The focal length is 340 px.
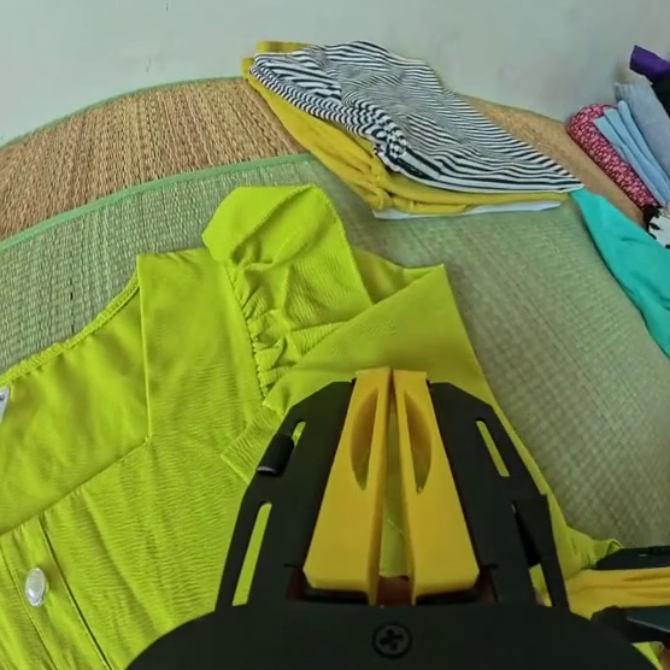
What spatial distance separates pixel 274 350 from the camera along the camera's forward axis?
0.205 meters

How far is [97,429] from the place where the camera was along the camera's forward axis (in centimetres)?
17.8

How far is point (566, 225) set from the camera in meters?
0.405

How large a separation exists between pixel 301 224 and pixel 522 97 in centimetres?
92.4

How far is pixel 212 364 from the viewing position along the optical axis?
0.208m

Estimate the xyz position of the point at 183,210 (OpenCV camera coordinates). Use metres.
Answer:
(-0.140, -0.115, 0.288)

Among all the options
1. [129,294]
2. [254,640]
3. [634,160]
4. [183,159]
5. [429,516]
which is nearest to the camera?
[254,640]

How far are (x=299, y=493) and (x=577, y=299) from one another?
1.255 feet

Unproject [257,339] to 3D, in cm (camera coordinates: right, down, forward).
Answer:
(-4.9, 0.2, 21.2)

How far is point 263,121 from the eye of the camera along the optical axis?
393mm

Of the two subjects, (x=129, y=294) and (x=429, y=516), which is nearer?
(x=429, y=516)

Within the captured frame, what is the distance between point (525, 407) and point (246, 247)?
9.30 inches

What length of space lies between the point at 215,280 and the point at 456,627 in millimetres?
239

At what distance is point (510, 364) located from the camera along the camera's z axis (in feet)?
0.818

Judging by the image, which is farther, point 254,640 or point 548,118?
point 548,118

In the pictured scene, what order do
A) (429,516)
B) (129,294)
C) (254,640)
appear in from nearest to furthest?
1. (254,640)
2. (429,516)
3. (129,294)

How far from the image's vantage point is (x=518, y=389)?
0.774ft

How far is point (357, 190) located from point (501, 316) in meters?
0.175

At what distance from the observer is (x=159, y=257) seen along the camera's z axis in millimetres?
241

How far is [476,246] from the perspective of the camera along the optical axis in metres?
0.326

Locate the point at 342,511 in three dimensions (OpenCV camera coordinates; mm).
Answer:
(1, 40, 70)

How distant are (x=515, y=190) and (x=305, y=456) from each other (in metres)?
0.384

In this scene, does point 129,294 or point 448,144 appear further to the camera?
point 448,144
